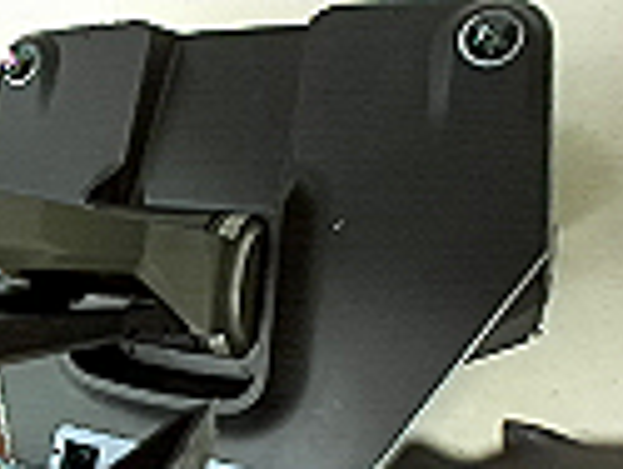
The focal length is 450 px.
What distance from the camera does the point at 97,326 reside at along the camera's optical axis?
0.248m

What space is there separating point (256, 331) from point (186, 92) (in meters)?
0.300

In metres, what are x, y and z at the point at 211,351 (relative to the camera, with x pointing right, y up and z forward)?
(-0.079, -0.093, 0.354)

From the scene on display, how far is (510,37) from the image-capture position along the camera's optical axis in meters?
0.385

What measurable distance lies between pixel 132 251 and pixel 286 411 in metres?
0.199

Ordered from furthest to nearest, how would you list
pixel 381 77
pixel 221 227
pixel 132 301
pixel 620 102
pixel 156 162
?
pixel 620 102, pixel 156 162, pixel 381 77, pixel 221 227, pixel 132 301

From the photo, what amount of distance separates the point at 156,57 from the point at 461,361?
0.453 m

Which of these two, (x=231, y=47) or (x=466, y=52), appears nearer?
(x=466, y=52)

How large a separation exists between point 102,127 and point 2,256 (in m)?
0.349

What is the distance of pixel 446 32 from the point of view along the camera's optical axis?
0.402m

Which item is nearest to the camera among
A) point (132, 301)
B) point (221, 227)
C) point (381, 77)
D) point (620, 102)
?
point (132, 301)

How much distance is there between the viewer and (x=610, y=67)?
61.3 centimetres

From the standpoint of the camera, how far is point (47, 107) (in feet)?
1.696

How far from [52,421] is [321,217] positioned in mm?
360

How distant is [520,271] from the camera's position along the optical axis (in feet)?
1.204

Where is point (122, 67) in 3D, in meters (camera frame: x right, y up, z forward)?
(-0.217, 0.192, 0.506)

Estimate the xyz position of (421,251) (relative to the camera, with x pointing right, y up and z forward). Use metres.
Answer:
(0.090, -0.014, 0.379)

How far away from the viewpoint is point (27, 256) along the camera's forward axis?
0.645 feet

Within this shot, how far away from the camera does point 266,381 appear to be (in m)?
0.367

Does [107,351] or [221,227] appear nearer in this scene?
[221,227]

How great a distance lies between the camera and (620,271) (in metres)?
0.594

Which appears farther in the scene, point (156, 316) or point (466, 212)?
point (466, 212)

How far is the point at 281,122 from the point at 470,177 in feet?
0.640
